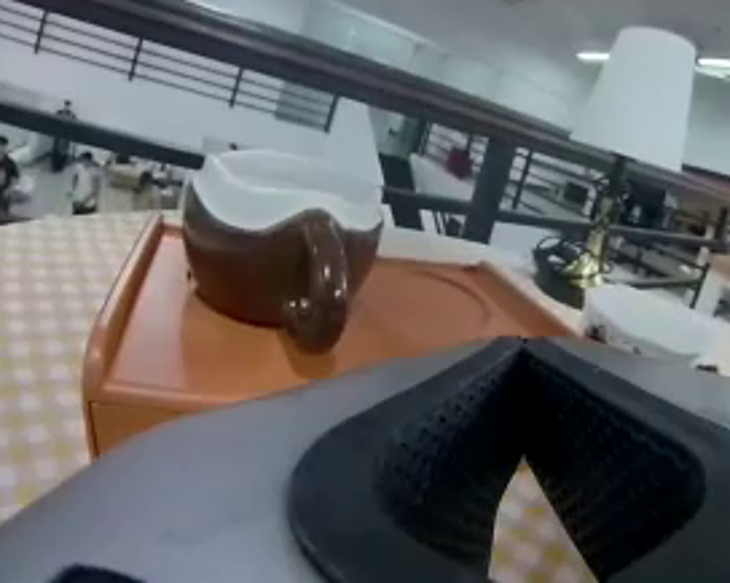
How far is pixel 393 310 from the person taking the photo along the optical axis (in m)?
0.239

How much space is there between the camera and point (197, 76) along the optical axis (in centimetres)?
475.3

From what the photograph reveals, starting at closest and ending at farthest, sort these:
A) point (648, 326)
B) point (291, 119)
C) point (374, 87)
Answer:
point (648, 326) → point (374, 87) → point (291, 119)

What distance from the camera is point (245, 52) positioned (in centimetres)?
54.4

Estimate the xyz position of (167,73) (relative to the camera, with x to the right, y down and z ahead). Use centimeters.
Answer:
(-259.4, -241.2, 461.2)

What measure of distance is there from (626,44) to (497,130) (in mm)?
374

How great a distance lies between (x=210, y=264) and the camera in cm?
18.0

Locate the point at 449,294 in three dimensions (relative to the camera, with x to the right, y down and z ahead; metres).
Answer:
(0.055, 0.003, 0.273)

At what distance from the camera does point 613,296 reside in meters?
0.273

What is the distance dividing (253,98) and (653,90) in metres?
5.488

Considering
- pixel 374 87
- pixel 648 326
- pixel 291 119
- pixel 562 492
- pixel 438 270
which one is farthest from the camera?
pixel 291 119

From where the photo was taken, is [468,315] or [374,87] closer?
[468,315]

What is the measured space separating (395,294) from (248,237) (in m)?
0.114

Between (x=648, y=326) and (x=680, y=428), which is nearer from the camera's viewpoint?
(x=680, y=428)

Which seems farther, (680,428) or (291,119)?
(291,119)

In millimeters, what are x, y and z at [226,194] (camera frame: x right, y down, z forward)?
(-58, -37, 171)

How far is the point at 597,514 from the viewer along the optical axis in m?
0.077

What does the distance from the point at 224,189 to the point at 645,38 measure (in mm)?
464

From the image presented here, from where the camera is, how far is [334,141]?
5091mm

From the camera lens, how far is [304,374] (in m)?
0.181

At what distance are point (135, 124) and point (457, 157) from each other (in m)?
4.152

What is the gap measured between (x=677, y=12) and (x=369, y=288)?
529.4 cm

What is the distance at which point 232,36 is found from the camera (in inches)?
20.69
